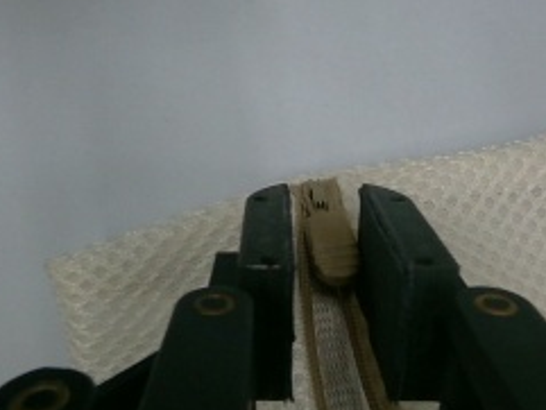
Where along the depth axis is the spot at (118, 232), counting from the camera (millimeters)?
131
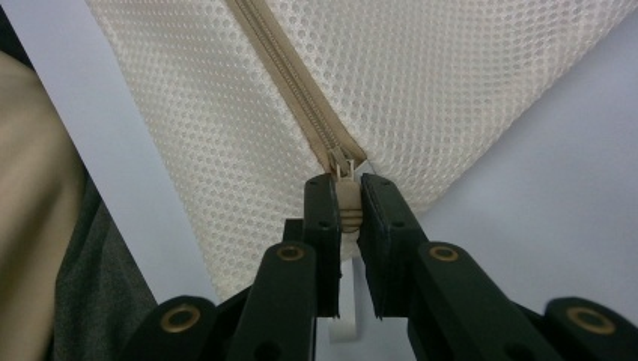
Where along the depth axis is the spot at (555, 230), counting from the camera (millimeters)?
132
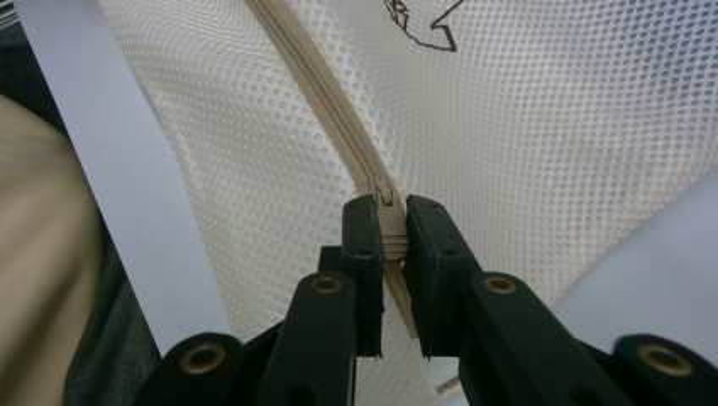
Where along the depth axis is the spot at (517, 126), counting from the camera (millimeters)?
174
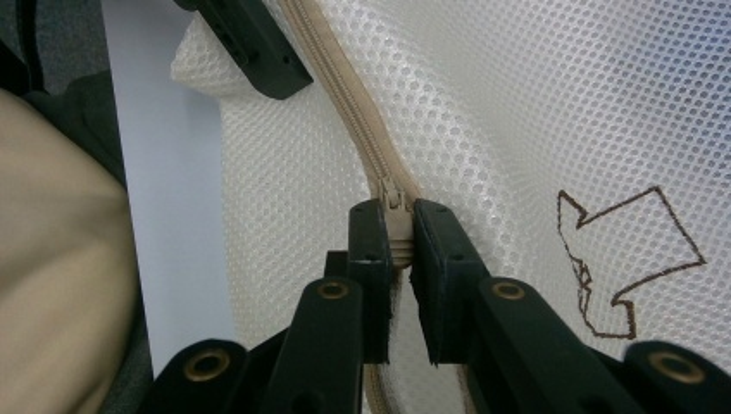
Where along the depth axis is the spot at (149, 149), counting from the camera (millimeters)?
179
